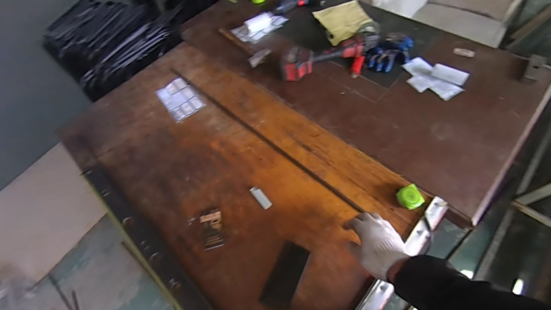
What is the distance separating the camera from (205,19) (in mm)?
1239

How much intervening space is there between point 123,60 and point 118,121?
0.864 ft

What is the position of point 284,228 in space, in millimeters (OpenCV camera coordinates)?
(24, 199, 674)

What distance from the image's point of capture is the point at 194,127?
0.890 meters

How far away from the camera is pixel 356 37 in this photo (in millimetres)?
904

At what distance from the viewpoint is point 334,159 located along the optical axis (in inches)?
30.12

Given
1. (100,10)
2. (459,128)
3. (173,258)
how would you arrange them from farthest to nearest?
(100,10) → (459,128) → (173,258)

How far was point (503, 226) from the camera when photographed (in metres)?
1.169

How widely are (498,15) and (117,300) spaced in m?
2.749

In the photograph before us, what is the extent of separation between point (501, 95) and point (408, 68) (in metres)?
0.297

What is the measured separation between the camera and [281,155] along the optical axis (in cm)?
79.3

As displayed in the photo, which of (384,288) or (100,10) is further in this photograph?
(100,10)

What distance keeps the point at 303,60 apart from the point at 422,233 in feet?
2.173

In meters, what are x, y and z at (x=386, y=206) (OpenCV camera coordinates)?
(0.300, 0.140, 0.675)

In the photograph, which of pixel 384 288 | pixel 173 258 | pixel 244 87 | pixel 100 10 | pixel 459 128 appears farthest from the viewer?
pixel 100 10

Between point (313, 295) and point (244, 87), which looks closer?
point (313, 295)

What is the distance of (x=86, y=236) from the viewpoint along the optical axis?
151.7 cm

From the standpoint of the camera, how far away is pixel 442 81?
0.859 m

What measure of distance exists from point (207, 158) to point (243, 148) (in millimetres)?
118

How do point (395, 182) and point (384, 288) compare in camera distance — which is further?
point (395, 182)

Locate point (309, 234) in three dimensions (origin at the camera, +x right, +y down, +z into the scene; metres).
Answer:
(0.091, 0.212, 0.661)

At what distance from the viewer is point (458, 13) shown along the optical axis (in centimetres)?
166.8

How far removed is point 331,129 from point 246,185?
0.326 metres
